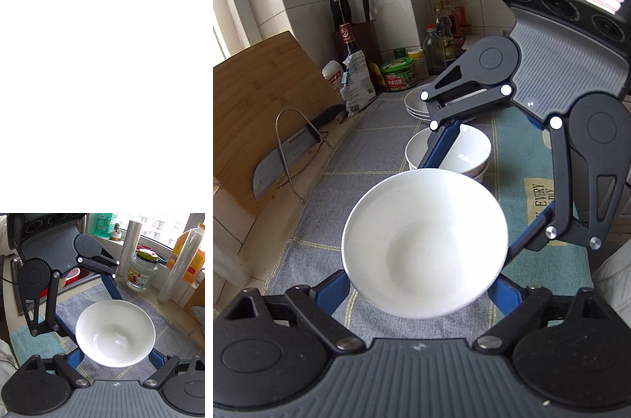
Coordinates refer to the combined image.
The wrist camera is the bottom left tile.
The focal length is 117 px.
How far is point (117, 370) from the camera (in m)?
0.243
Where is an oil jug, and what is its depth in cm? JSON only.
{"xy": [191, 260], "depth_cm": 27.1}
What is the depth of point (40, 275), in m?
0.104
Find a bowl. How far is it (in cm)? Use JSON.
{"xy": [116, 332], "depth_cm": 18.3}
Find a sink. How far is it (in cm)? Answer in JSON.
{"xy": [80, 281], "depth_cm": 39.9}
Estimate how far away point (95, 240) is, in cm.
14.4
